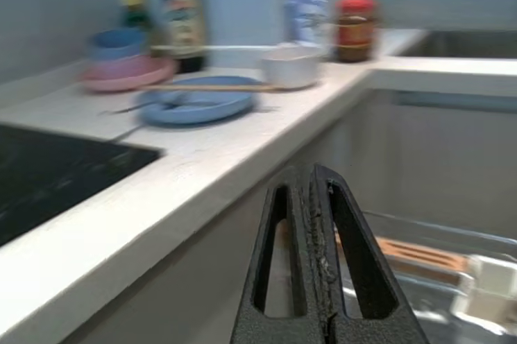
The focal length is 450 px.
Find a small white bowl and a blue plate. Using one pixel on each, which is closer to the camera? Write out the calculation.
Small white bowl: pixel (291, 62), depth ≈ 73.1 cm
Blue plate: pixel (201, 111), depth ≈ 62.5 cm
Comparison: 62.5 < 73.1
Answer: blue plate
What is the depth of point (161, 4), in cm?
99.4
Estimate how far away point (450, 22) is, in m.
1.257
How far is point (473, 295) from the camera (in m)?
0.657
